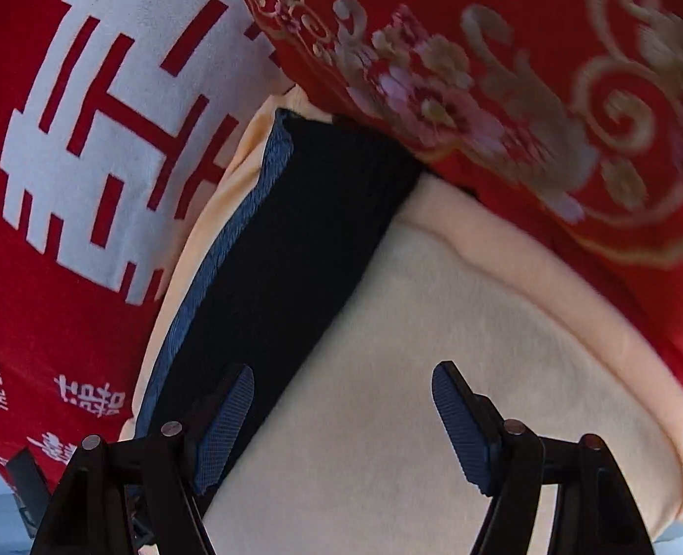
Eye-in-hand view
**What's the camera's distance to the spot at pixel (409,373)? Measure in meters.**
0.14 m

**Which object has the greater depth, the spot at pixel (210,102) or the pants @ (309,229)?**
The spot at pixel (210,102)

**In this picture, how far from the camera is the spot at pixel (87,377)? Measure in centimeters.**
32 cm

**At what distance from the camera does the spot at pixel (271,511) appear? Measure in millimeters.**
187 mm

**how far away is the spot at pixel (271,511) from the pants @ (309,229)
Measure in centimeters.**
22 cm

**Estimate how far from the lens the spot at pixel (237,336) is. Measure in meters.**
0.21 m

